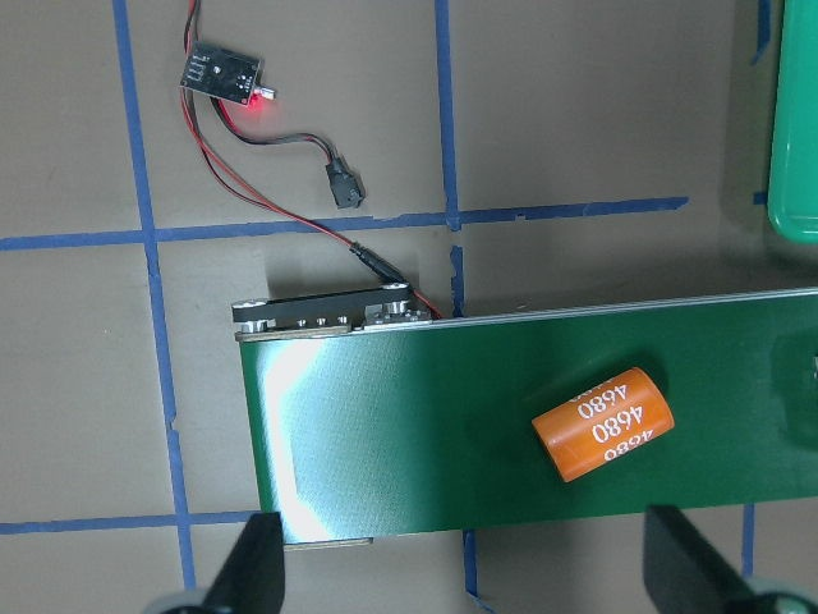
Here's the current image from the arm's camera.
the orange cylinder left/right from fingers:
130 mm to the right
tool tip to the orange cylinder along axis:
236 mm
